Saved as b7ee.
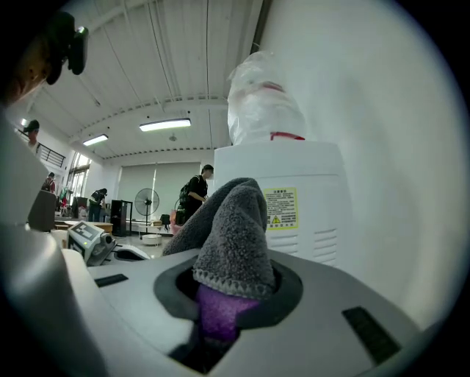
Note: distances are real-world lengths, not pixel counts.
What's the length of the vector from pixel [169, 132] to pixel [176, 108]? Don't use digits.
One hundred nine centimetres

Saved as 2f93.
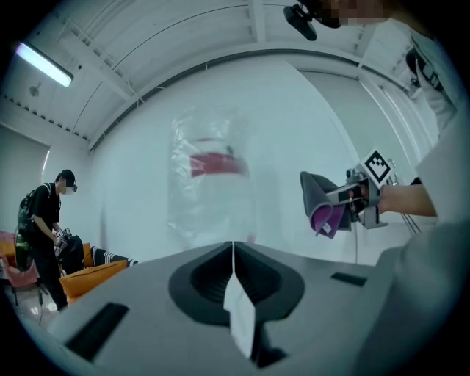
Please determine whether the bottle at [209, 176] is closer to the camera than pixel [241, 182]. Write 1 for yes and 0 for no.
1

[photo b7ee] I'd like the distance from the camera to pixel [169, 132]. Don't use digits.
Two hundred sixty-four centimetres

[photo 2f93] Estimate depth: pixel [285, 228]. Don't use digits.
Fifty-six centimetres

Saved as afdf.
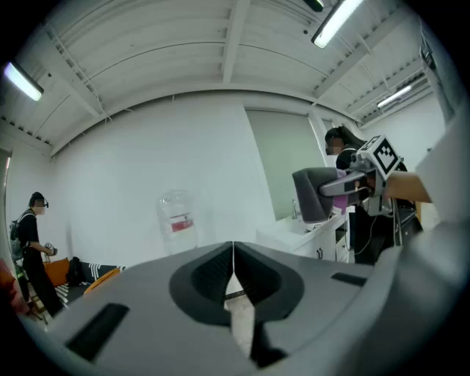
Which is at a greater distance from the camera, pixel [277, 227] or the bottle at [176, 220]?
Pixel [277, 227]

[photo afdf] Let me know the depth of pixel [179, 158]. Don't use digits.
One hundred twelve centimetres

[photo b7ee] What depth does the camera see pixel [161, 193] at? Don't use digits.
Three hundred forty-one centimetres

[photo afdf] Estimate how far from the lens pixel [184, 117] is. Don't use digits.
One hundred nineteen centimetres

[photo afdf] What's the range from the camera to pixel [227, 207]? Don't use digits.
One hundred fourteen centimetres

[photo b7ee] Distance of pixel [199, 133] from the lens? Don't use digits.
Two hundred eighty-eight centimetres

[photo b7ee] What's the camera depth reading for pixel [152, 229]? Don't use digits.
Two hundred eighty-eight centimetres

